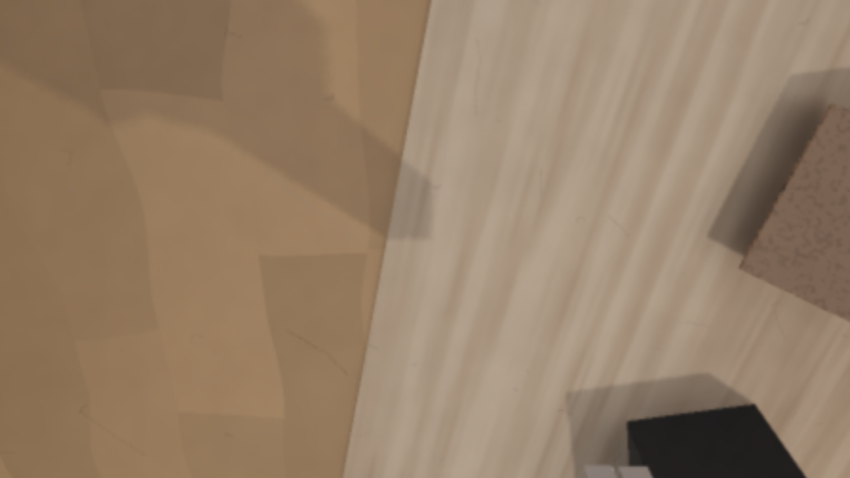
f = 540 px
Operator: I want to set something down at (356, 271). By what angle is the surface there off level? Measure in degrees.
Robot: 0
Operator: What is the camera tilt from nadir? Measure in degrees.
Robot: 27
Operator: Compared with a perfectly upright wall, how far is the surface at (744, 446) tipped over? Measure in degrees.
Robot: 0
